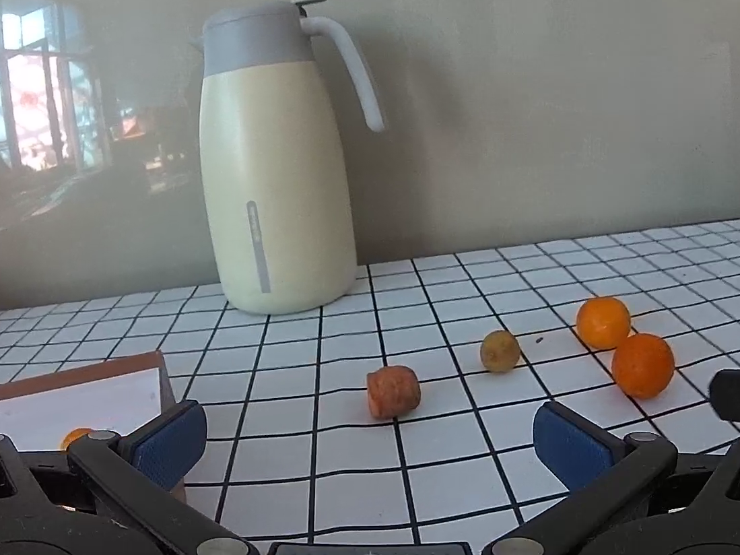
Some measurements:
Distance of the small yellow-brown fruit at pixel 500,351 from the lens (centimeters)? ~30.7 centimeters.
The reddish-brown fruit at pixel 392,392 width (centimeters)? ~3.1 centimeters.
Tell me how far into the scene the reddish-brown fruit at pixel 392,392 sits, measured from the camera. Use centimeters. ~27.6 centimeters.
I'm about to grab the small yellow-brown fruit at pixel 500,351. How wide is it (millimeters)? ~27 millimeters.
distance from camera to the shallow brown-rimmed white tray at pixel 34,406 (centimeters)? ~26.5 centimeters.
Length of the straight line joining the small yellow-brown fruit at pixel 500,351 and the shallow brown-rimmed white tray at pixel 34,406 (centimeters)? ~30.2 centimeters.
